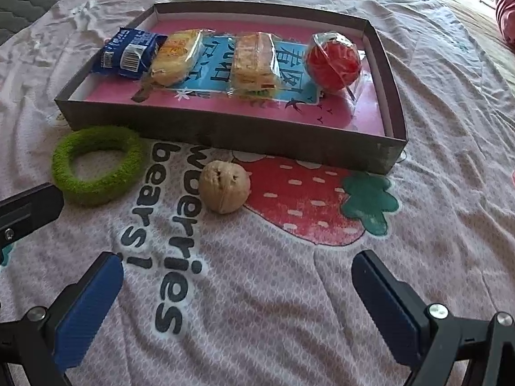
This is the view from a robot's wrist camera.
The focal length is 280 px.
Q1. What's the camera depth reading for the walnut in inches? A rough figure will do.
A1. The depth is 6 inches.

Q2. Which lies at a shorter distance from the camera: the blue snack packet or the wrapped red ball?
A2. Looks like the wrapped red ball.

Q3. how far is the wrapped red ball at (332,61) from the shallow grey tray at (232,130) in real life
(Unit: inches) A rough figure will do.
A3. About 4 inches, straight-line.

